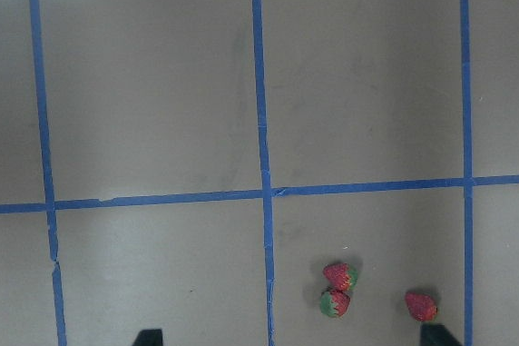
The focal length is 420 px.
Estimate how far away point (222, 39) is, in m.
0.465
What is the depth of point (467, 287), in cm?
50.5
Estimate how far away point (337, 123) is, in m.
0.479
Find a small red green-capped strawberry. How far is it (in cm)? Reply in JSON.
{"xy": [335, 301], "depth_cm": 46.8}
